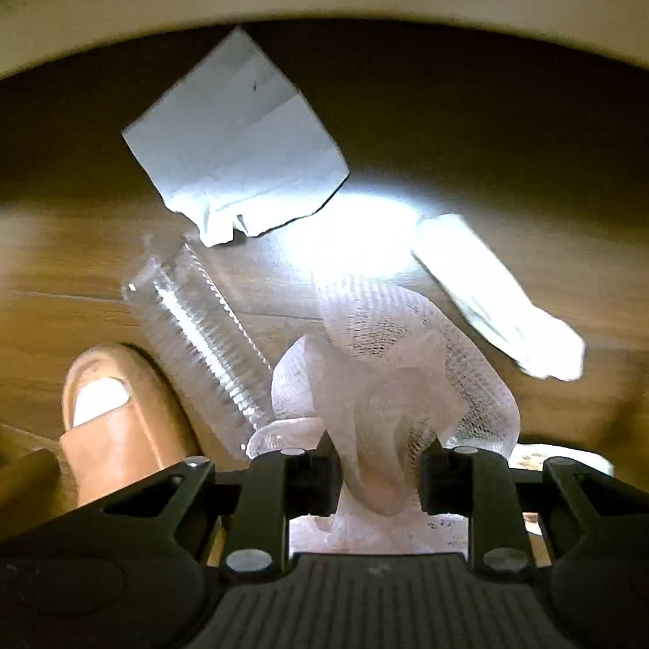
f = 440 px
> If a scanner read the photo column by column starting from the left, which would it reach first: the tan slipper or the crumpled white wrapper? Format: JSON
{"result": "the tan slipper"}
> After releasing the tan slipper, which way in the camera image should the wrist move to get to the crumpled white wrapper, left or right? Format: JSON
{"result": "right"}
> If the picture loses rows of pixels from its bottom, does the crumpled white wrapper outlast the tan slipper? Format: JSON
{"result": "yes"}
